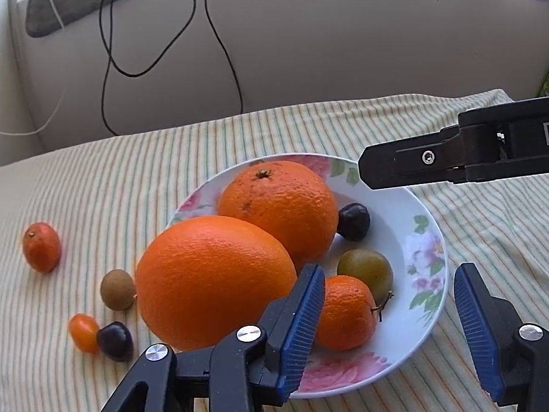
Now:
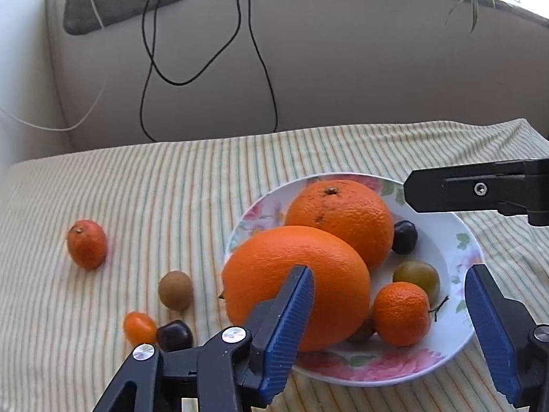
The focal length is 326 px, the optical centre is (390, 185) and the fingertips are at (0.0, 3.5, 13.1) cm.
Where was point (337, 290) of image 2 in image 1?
[243, 289]
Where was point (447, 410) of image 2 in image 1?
out of view
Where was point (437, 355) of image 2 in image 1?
[382, 361]
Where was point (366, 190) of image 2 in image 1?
[304, 171]
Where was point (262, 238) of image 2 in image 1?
[171, 231]
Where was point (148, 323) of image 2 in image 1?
[90, 325]
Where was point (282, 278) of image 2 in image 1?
[183, 277]
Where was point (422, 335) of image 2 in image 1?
[365, 337]
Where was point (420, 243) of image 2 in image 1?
[373, 228]
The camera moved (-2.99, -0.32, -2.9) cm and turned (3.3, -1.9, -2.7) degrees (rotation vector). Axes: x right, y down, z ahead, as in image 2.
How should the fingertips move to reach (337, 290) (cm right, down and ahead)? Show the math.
In image 1: (243, 289)
Lens distortion: too large to triangulate
Depth by eye: about 14.1 cm
Right of the camera: about -2.4 cm
Down from the camera: about 4.7 cm
Offset = (right, down, depth) - fingertips = (-2.4, 4.7, 14.1) - (0.0, 3.5, 13.1) = (-2.4, 1.2, 1.0) cm
Would closing now pinch that exact spot? maybe
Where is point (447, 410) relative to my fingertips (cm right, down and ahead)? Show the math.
In image 1: out of view, so can't triangulate
Depth by eye: about 16.4 cm
Right of the camera: about 3.5 cm
Down from the camera: about 13.9 cm
Offset = (right, down, depth) - fingertips = (3.5, 13.9, 16.4) - (0.0, 3.5, 13.1) = (3.5, 10.4, 3.3) cm
Would closing now pinch that exact spot? no
